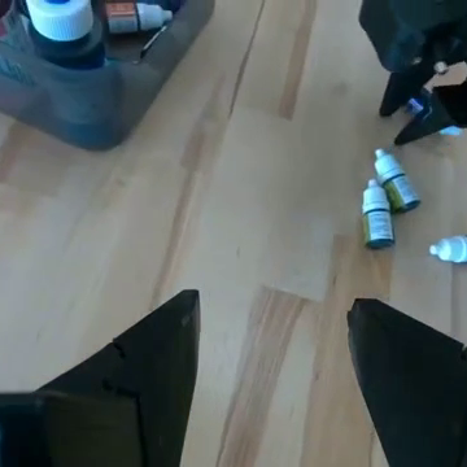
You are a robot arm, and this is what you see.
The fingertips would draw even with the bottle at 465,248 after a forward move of 16.5 cm.
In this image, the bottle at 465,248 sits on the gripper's right.
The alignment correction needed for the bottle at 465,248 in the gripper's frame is 14.0 cm right and 4.7 cm down.
